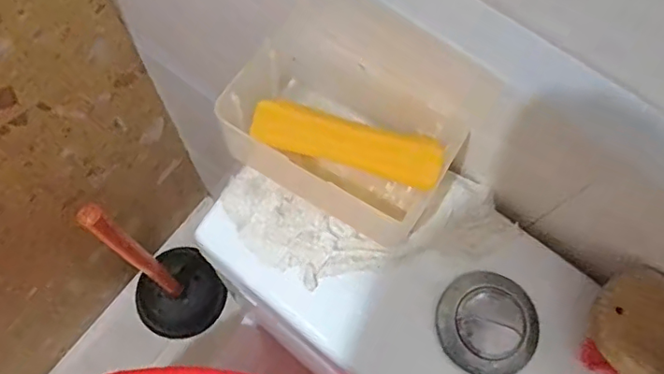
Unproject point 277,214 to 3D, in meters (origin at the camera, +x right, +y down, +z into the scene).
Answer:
(-0.033, 0.017, 0.334)

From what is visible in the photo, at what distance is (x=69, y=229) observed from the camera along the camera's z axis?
0.726 m

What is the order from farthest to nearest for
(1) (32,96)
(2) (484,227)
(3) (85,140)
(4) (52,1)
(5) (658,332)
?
(3) (85,140), (1) (32,96), (4) (52,1), (2) (484,227), (5) (658,332)

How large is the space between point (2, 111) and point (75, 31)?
0.099 meters

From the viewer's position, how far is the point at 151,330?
102.8 cm

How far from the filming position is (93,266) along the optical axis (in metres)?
0.844

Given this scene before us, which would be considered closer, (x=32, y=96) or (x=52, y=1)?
(x=52, y=1)

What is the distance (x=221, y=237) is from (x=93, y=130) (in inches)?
14.89

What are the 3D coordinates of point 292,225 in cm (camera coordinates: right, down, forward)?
(-2.4, 2.3, 33.2)

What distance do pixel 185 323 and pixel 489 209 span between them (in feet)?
2.607

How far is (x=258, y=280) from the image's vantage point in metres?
0.332

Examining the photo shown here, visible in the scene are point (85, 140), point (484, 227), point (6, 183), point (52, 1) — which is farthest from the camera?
point (85, 140)

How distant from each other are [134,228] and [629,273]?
2.546ft

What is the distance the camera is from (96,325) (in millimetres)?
1017

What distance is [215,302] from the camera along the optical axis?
101.0 centimetres

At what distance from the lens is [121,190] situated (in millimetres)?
791

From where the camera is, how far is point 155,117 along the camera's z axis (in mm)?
730

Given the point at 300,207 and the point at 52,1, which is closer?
the point at 300,207

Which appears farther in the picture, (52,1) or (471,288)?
(52,1)

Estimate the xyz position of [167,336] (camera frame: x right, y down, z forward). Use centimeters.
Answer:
(-30.3, 27.5, 102.3)

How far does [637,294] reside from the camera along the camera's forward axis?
298 mm

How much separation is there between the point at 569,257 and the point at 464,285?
2.67 inches

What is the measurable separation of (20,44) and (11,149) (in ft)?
0.399
